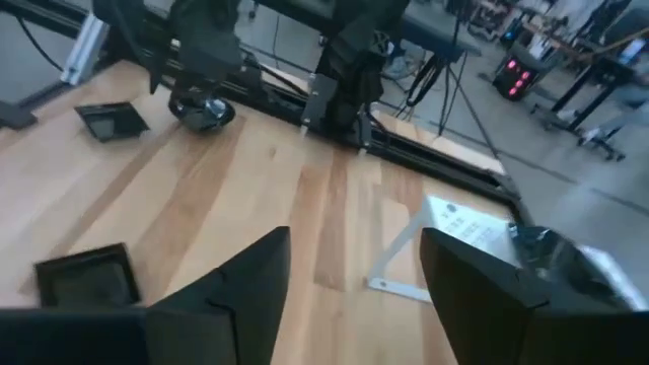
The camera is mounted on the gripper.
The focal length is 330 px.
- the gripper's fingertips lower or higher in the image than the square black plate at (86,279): higher
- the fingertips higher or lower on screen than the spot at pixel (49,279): higher
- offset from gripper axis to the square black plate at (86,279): left: 208 mm; down: 112 mm
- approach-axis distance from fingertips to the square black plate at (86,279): 129 mm
